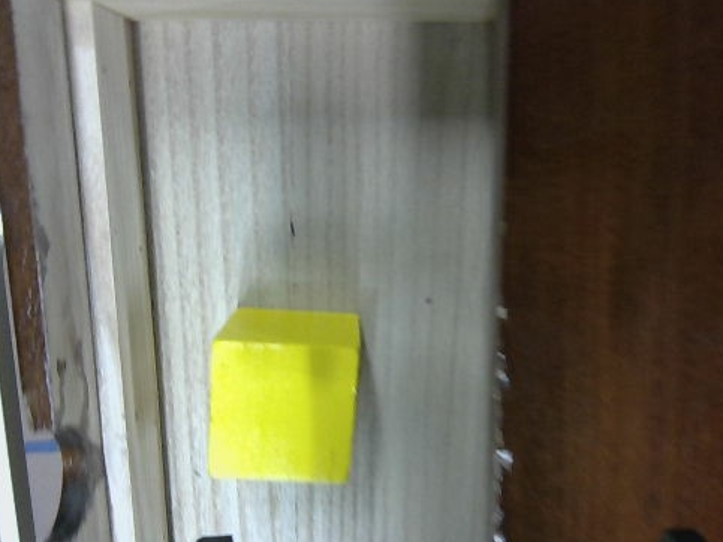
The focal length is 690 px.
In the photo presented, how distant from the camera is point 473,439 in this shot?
0.29 m

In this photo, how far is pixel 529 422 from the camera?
19.9 centimetres

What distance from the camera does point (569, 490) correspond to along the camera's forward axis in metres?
0.20

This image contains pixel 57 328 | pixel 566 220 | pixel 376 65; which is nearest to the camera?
pixel 566 220

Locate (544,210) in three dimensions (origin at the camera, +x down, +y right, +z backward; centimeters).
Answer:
(-1.7, 5.0, -18.9)

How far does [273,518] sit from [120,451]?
0.08m

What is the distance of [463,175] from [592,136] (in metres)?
0.09

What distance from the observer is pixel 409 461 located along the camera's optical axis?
29.3 centimetres

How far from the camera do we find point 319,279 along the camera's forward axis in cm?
27.9

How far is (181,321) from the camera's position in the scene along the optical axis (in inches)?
11.06

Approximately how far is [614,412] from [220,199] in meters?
0.16

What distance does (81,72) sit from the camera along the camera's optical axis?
0.23m

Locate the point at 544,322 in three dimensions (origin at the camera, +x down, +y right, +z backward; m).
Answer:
(0.015, 0.052, -0.194)

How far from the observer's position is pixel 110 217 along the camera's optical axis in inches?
9.25

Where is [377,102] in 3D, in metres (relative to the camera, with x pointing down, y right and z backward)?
(-0.064, 0.006, -0.268)

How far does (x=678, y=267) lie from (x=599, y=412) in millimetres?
47

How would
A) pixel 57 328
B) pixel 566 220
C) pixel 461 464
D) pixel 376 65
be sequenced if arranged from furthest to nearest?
pixel 461 464
pixel 376 65
pixel 57 328
pixel 566 220

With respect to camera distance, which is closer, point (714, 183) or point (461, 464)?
point (714, 183)

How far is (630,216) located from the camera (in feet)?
0.62

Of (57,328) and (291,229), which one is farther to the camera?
(291,229)

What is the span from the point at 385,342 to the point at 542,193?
115mm

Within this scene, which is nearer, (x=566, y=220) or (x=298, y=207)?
(x=566, y=220)

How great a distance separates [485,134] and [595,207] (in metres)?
0.09
